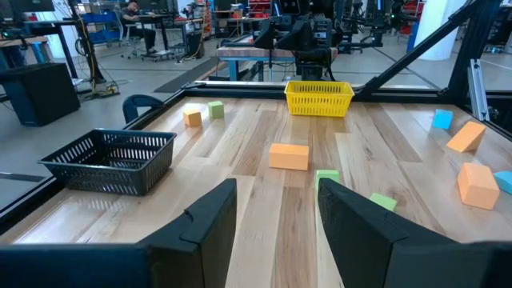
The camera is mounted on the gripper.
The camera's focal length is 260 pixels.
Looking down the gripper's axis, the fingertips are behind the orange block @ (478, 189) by 185 mm.
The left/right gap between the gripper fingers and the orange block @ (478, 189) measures 263 mm right.
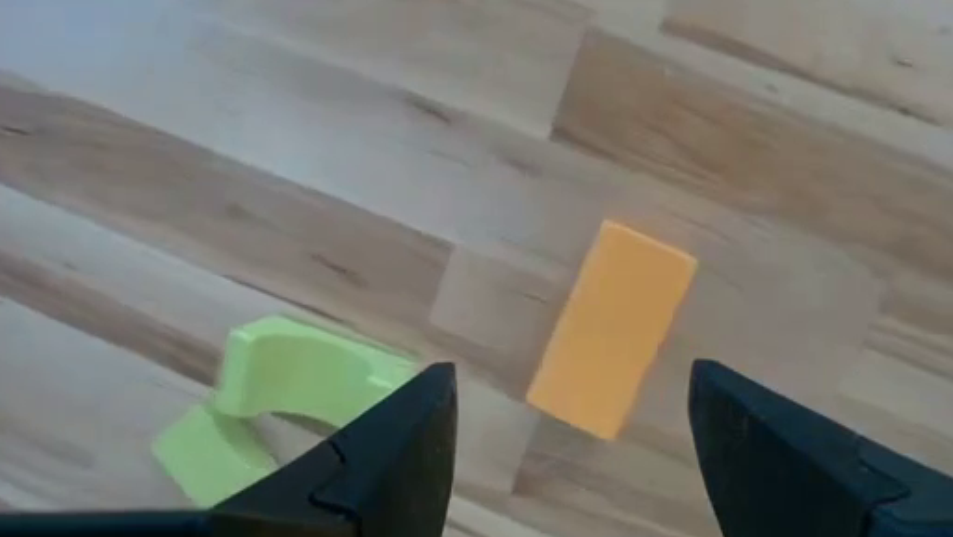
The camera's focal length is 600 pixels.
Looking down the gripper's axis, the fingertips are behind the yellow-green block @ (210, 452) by 89 mm.
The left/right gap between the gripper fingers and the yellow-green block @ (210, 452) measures 127 mm left.
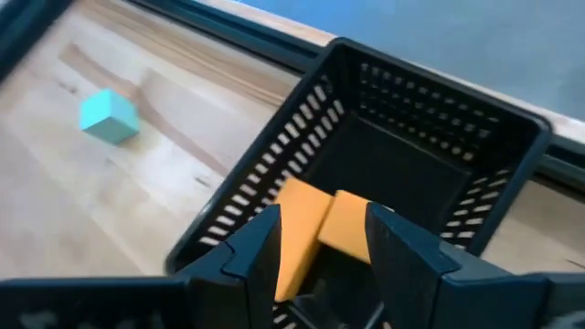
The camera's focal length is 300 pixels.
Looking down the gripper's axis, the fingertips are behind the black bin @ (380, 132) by 97 mm.
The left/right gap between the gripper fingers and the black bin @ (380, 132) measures 44 mm right.
